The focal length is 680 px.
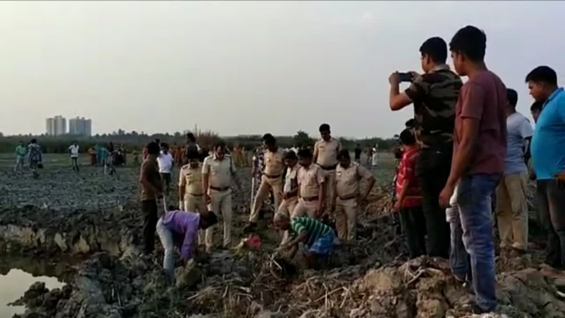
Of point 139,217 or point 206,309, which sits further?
point 139,217

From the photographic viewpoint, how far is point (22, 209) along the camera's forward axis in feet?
53.9

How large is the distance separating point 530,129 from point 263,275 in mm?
3214

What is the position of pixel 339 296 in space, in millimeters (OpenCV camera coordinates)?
(489, 1172, 5844)

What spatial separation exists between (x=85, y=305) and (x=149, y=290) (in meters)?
0.76

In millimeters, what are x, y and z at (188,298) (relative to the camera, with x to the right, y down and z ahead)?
(-995, 1474, 7199)

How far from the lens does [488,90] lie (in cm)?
444

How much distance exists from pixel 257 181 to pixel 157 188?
5.34 meters

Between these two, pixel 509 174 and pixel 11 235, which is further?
pixel 11 235

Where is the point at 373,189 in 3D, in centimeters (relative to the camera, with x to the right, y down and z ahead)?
(202, 68, 1511)

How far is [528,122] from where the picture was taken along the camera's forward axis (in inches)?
279

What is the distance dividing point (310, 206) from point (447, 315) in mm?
5148

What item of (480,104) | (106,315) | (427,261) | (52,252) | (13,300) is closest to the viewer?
(480,104)

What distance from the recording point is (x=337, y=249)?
8703 millimetres

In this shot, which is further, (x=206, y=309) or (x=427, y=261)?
(x=206, y=309)

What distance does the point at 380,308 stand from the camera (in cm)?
518

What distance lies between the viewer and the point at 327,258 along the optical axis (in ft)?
26.3

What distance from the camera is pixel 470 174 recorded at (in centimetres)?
449

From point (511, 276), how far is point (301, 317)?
5.73 ft

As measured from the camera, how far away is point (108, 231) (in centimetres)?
1422

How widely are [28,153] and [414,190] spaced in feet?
91.7

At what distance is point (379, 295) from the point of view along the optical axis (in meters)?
5.31

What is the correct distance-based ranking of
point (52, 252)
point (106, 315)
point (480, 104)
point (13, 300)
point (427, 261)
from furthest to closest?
point (52, 252)
point (13, 300)
point (106, 315)
point (427, 261)
point (480, 104)
